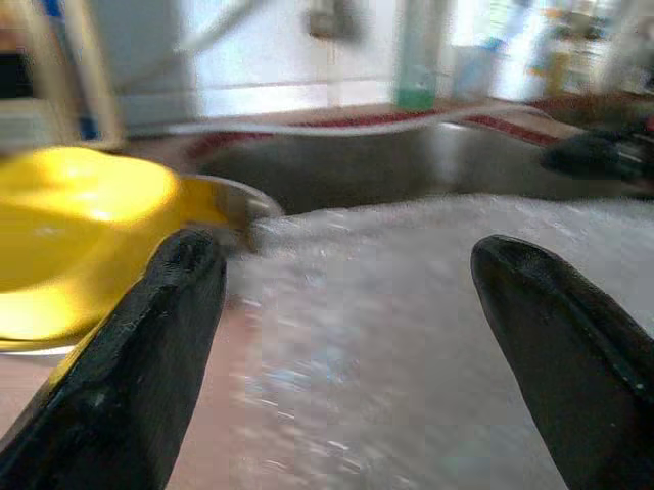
* **further back: point (x=483, y=289) or point (x=369, y=37):** point (x=369, y=37)
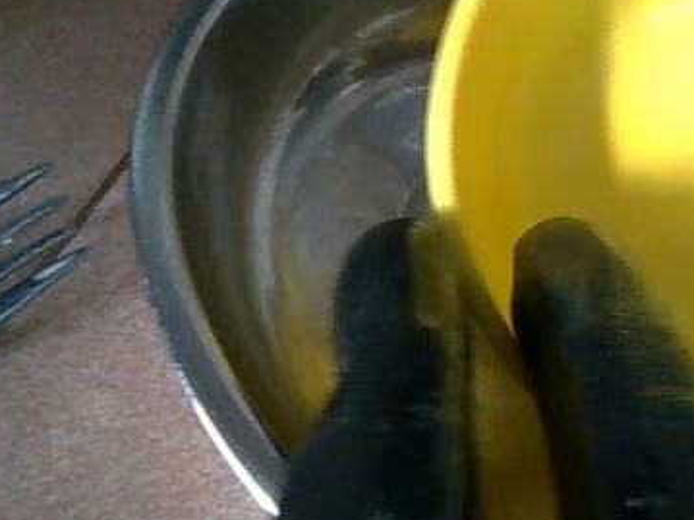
* **further back: point (x=350, y=395) or point (x=72, y=45):** point (x=72, y=45)
